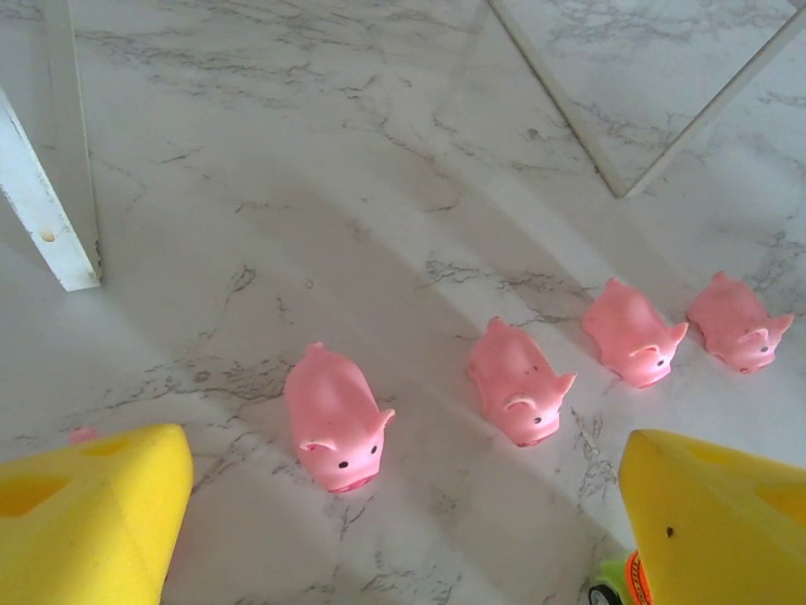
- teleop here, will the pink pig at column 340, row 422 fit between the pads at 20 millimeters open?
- No.
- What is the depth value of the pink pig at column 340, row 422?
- Around 159 millimeters.
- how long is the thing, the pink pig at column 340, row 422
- Around 45 millimeters.
